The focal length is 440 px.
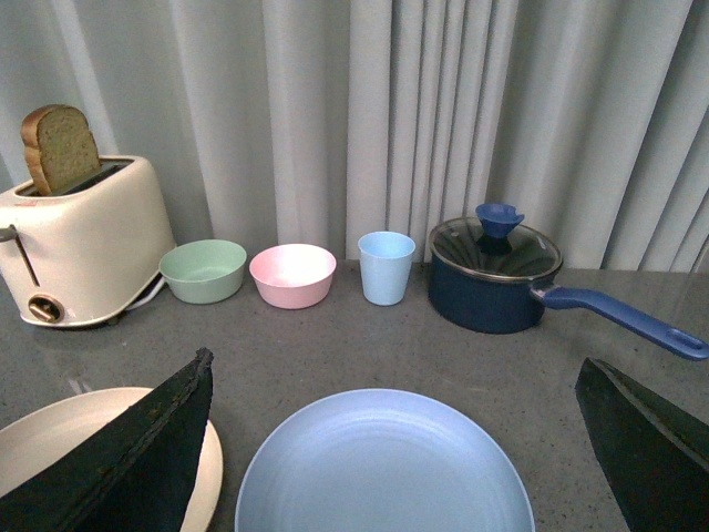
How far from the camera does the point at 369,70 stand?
53.7 cm

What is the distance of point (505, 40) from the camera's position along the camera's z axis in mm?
521

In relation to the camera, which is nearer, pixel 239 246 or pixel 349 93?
pixel 349 93

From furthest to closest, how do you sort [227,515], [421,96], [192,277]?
[192,277]
[421,96]
[227,515]

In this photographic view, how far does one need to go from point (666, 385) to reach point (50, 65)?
855 millimetres

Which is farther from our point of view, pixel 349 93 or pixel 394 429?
pixel 349 93

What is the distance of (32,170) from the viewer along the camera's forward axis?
504 mm

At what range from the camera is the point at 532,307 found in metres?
0.537

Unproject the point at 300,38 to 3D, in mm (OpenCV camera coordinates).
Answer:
(-65, -281, 529)

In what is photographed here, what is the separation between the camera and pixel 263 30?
0.562 meters

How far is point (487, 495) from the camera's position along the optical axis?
35.6 cm

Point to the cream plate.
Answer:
(78,433)

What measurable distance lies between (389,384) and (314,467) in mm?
130

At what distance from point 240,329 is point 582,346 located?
41.9 cm

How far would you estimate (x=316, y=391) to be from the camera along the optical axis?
1.527 ft

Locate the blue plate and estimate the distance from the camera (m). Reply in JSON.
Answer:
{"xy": [382, 467], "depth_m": 0.384}

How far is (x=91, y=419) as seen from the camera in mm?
406

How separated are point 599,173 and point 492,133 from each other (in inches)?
6.67

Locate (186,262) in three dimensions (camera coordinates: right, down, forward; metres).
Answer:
(-0.246, -0.014, 0.645)
